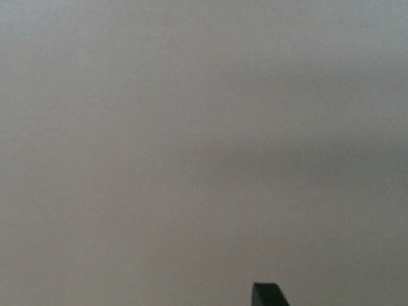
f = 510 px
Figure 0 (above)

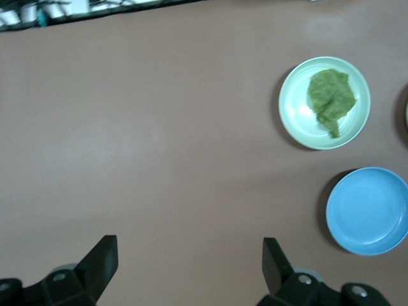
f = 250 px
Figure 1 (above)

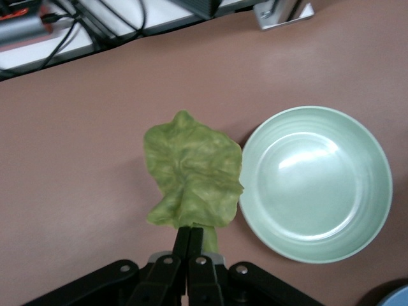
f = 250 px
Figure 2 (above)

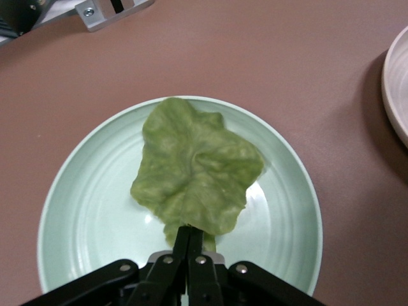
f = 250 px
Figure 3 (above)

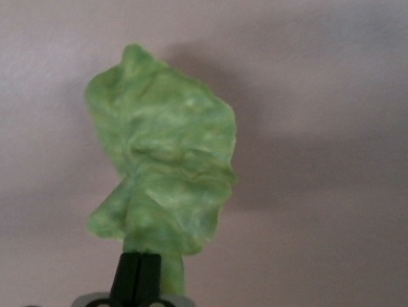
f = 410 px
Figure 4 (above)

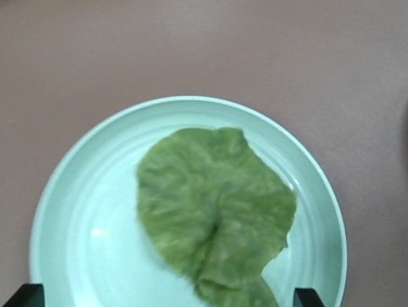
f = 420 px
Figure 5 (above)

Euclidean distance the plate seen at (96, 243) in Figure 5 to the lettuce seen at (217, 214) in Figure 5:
8.3 centimetres
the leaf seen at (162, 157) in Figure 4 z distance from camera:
17.7 centimetres
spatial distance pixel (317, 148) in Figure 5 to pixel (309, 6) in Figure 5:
12.7 centimetres
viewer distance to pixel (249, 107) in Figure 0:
61.7 centimetres
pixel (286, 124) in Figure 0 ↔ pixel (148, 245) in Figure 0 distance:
22.7 centimetres
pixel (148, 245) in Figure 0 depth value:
65.1 centimetres
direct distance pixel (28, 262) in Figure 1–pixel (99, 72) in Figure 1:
46.1 centimetres
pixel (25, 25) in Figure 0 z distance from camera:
56.5 centimetres
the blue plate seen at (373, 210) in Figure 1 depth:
55.9 centimetres
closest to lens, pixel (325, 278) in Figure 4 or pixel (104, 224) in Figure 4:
pixel (104, 224) in Figure 4
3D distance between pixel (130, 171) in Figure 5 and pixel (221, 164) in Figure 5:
6.4 centimetres
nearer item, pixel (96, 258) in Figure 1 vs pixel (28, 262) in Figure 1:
pixel (96, 258) in Figure 1
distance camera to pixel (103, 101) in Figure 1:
54.7 centimetres
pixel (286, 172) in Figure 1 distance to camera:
56.3 centimetres
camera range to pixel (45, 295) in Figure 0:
65.6 centimetres
